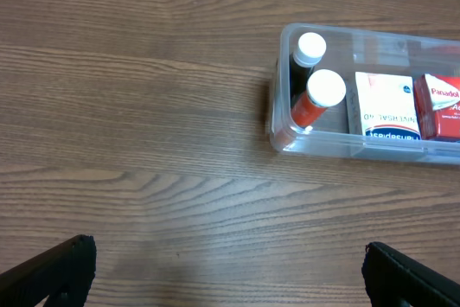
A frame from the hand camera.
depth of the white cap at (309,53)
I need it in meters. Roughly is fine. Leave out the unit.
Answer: 0.28
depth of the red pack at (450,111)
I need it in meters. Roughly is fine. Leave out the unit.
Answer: 0.34
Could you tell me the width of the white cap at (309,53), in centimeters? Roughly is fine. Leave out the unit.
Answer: 3
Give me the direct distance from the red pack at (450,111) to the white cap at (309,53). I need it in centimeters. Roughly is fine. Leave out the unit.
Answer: 20
